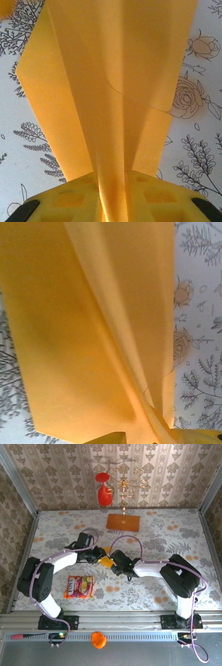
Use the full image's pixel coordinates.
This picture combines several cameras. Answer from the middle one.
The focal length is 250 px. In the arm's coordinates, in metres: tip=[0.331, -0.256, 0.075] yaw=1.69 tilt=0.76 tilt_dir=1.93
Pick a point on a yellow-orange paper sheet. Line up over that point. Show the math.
Yellow-orange paper sheet: pixel (70, 325)
Where the gripper would land: (81, 394)
Gap right in the image ≈ -0.002 m
Gap up in the image ≈ 0.037 m
Image right, in the arm's axes = (cos(yaw), sin(yaw)) = (cos(1.69), sin(1.69)) = (-0.119, 0.993)
Image up, in the arm's axes = (-sin(yaw), cos(yaw)) = (-0.993, -0.119)
Move = gap right × image right + gap up × image up = -0.002 × (-0.119, 0.993) + 0.037 × (-0.993, -0.119) = (-0.037, -0.006) m
Goal = tip + move = (0.331, -0.256) + (-0.037, -0.006) = (0.294, -0.262) m
Distance to move = √((-0.037)² + (-0.006)²) = 0.037 m
Lined up before moving (within 0.02 m)? 0.037 ≥ 0.02, so no
